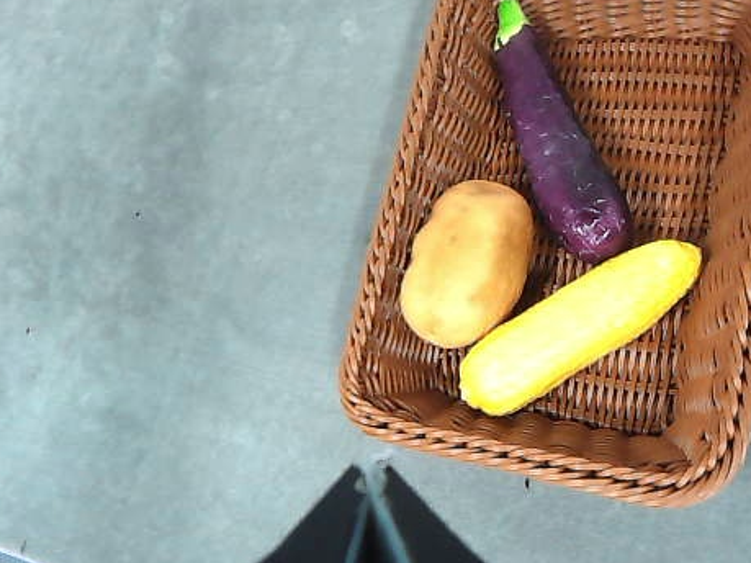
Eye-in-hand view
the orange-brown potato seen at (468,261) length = 8.9 centimetres.
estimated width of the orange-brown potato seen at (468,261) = 6.0 centimetres.
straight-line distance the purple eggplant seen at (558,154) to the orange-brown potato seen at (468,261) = 7.7 centimetres.
